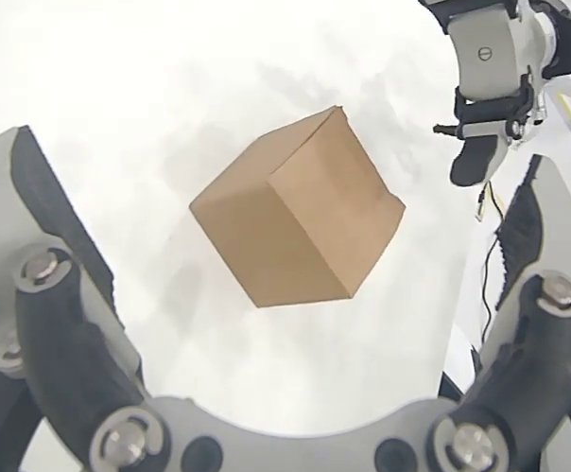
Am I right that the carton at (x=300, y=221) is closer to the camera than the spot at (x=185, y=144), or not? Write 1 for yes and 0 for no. 1
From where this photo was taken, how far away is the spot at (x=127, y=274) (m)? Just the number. 0.253
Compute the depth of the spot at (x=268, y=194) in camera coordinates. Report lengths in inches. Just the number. 9.2
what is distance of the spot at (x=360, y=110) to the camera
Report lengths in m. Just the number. 0.427
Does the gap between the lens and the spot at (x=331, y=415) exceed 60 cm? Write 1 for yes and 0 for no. 0
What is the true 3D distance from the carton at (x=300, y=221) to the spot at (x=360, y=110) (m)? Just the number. 0.231
